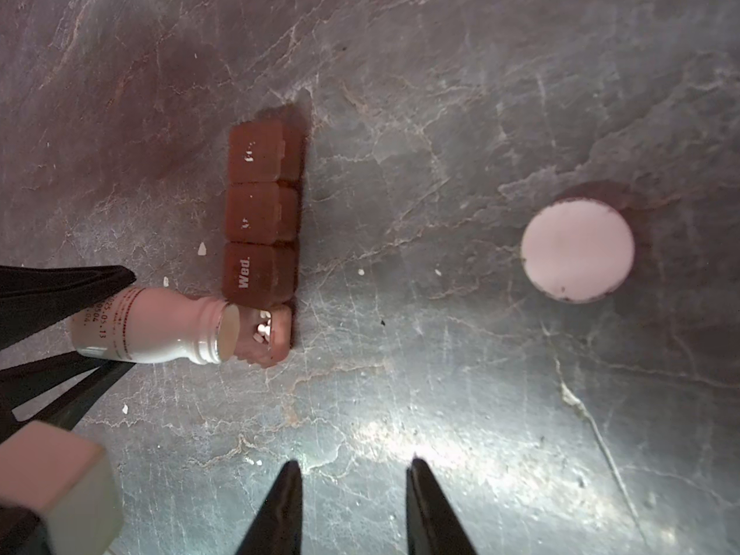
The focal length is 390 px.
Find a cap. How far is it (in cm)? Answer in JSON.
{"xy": [578, 249], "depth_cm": 12.6}
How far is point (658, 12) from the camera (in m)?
0.123
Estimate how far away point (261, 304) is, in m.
0.195
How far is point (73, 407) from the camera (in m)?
0.171
